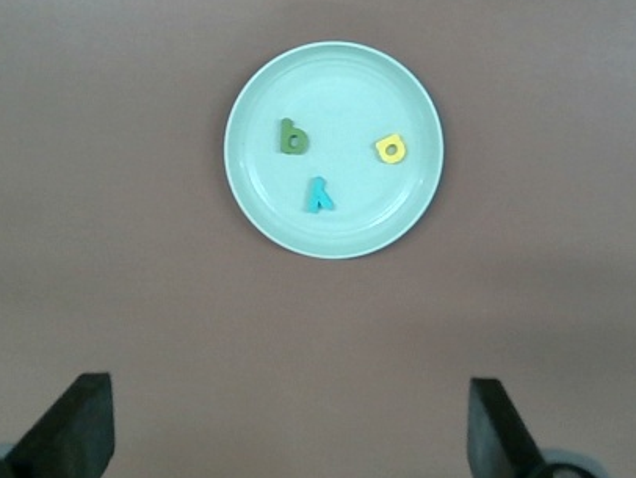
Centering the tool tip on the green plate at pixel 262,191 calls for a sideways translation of 5.5 centimeters left.
